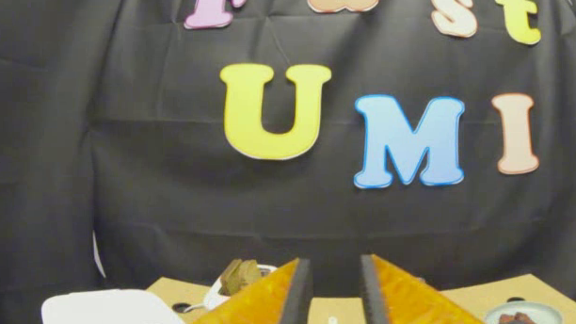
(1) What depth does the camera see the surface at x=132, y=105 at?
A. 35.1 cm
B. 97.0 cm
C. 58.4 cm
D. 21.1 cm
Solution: B. 97.0 cm
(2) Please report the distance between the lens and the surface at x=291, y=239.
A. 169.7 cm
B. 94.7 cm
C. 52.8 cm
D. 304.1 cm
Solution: B. 94.7 cm
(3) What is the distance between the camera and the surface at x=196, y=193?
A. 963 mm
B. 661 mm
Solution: A. 963 mm
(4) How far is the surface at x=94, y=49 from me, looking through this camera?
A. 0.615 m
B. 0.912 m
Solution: B. 0.912 m
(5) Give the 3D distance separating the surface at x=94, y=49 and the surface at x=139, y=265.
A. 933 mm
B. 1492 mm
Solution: A. 933 mm
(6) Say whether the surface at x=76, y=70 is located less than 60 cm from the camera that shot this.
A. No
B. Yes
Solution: A. No
